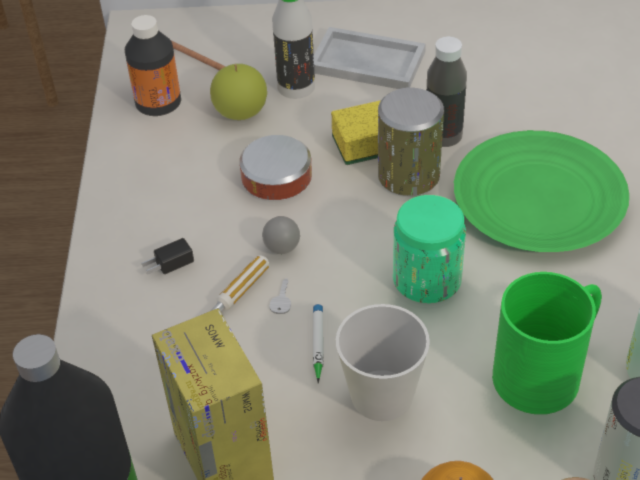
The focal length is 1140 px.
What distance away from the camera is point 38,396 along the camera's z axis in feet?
2.678

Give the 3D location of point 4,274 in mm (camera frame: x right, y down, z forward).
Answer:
(-689, 75, 2486)

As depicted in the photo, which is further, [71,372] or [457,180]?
[457,180]

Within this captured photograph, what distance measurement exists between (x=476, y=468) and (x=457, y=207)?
0.294 meters

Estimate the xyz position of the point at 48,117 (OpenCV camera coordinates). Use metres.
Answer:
(-0.677, -0.305, 2.839)

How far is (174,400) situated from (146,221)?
349 millimetres

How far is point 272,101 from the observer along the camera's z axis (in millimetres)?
1464

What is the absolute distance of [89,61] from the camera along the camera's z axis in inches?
117.59

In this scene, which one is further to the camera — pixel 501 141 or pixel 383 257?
pixel 501 141

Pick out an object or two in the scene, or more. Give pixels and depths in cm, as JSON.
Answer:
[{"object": "cup", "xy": [382, 353], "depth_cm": 114.8}]

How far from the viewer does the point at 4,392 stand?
2270mm

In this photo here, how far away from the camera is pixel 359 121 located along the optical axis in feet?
4.495

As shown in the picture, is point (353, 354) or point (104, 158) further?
point (104, 158)

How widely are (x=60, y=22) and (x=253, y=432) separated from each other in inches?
91.49

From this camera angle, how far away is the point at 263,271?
4.109 feet

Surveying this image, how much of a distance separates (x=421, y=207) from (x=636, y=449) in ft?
1.117

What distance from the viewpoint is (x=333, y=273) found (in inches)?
49.61

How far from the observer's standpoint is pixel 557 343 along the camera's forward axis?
1041mm
